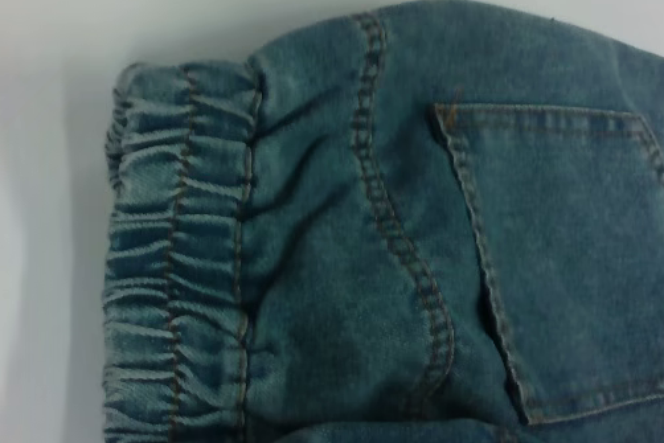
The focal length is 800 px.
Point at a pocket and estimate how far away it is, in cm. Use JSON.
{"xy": [568, 187], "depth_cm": 31.5}
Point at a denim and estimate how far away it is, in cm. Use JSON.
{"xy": [389, 295], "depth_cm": 24.1}
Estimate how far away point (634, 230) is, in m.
0.325
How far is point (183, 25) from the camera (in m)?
0.256
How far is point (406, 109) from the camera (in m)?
0.277
